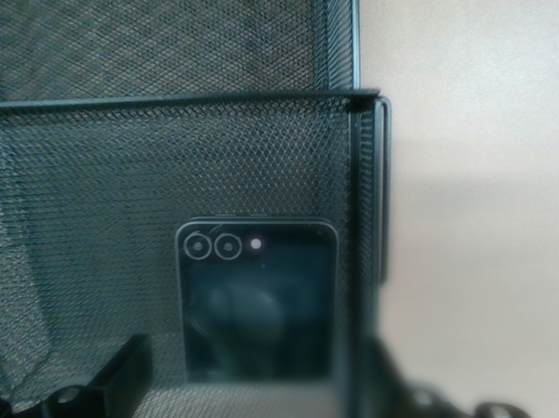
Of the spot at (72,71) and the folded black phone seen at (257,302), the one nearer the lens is the folded black phone seen at (257,302).
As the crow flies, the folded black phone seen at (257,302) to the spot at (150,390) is 161 millimetres.
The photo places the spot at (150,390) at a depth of 264 millimetres.
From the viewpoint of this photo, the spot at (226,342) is 167 millimetres away.
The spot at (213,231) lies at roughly 157 millimetres from the camera.
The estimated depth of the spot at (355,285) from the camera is 174 millimetres.
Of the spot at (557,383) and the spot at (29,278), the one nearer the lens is the spot at (29,278).
